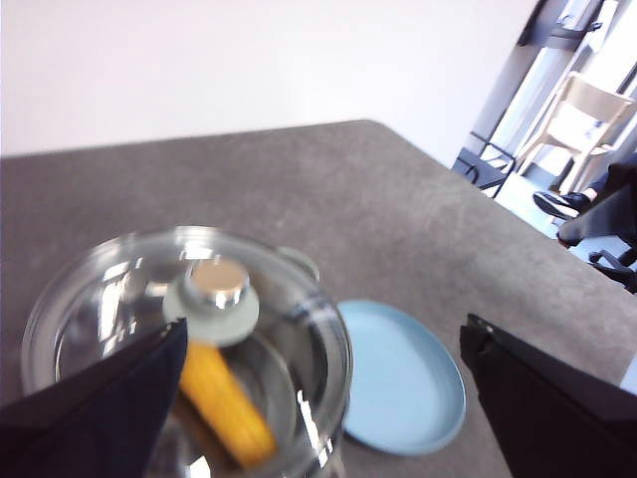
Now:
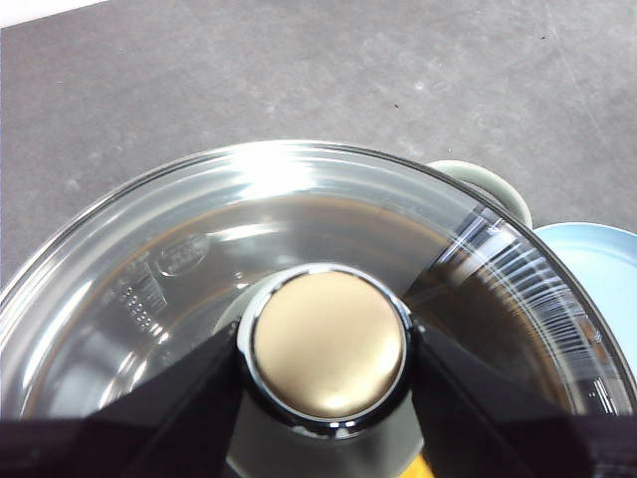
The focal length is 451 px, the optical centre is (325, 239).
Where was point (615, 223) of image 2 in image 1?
[390, 308]
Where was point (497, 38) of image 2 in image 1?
[330, 202]
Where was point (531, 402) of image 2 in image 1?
on the gripper
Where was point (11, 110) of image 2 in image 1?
out of view
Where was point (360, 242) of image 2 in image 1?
hidden
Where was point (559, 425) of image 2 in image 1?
on the gripper
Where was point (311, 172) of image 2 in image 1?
[211, 243]
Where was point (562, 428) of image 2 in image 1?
on the gripper
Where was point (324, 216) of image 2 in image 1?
hidden
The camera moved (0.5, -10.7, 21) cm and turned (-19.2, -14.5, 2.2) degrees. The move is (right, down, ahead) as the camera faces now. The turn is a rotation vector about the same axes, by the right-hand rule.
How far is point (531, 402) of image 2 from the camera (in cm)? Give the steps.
In image 1: it moves with the camera, so can't triangulate
Depth ≈ 8.3 cm
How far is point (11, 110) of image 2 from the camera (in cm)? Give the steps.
In image 1: out of view, so can't triangulate
Depth ≈ 40.1 cm
